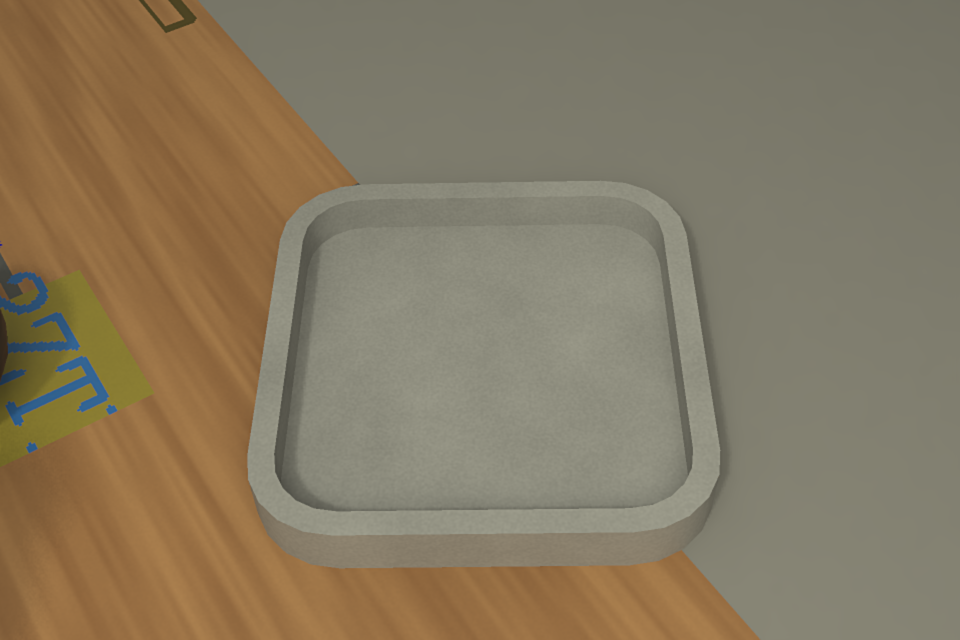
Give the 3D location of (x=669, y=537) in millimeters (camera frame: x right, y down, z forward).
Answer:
(38, 43, 244)

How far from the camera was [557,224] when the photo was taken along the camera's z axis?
309 millimetres

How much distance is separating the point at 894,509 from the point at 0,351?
0.192 metres

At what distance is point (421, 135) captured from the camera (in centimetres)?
33.8

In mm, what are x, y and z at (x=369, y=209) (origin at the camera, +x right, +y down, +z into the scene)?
(-27, -27, 305)

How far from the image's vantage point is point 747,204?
1.041ft

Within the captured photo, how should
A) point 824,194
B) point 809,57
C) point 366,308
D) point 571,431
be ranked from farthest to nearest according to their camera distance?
point 809,57, point 824,194, point 366,308, point 571,431

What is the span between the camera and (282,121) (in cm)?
34.3

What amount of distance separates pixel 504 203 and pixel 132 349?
96mm

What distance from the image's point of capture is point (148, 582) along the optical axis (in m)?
0.248

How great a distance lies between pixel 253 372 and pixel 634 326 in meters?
0.089

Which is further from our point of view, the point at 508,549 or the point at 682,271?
the point at 682,271

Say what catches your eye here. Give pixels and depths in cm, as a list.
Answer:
- tray (483, 379): 27.7 cm

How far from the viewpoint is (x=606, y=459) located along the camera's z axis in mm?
262

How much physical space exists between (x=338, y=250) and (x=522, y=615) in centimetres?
10.7

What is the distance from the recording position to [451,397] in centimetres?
27.4

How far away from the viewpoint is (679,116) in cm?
34.1

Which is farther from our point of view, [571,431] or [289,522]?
[571,431]
